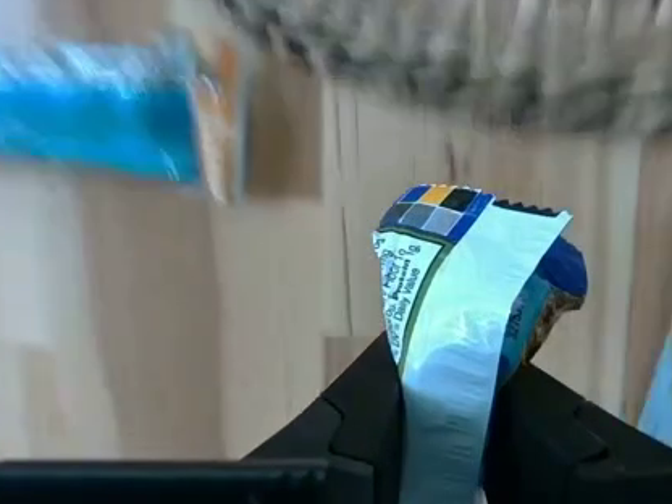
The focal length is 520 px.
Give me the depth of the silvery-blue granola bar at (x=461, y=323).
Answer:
7.4 cm from the camera.
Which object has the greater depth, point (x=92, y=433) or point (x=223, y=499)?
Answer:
Point (x=92, y=433) lies farther out.
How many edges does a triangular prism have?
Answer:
Nine edges
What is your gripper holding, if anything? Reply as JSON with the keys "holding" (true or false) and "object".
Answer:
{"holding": true, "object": "wrapped snack bar"}
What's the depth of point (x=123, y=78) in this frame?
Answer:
I'd estimate 13.7 cm.
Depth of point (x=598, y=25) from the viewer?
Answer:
The depth is 12.9 cm.
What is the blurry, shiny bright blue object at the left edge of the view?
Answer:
It looks like a packaged item in a shiny blue wrapper, probably a snack bar.
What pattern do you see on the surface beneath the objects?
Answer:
It has a wood-grain pattern made up of planks in lighter and darker shades.
